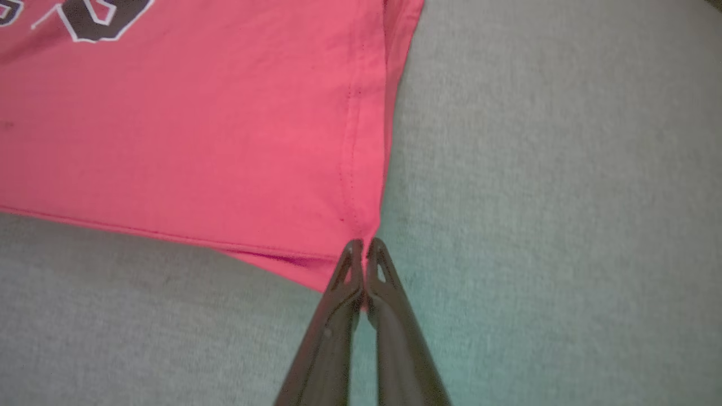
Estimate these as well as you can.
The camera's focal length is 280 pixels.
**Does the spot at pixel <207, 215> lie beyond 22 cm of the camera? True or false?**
False.

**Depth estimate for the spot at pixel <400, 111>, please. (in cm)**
16.3 cm.

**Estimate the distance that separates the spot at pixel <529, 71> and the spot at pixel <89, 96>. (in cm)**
26.4 cm.

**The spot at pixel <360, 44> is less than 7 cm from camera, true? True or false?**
False.

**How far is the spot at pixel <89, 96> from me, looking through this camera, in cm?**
14.8 cm.

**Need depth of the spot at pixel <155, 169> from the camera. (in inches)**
5.6 in.

